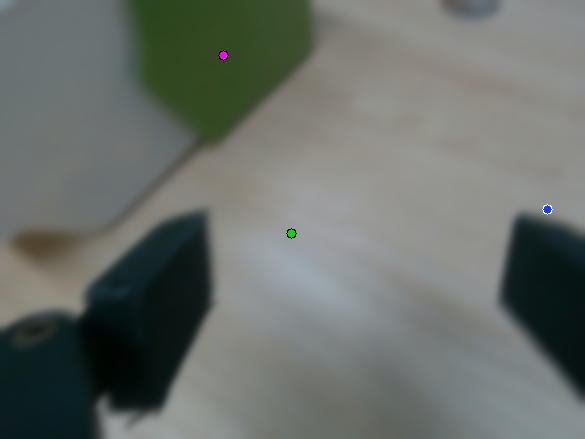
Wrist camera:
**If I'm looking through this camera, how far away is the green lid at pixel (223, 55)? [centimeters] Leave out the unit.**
22.6

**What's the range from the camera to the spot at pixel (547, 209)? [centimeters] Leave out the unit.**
20.5

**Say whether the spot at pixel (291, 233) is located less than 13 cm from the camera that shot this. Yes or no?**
No

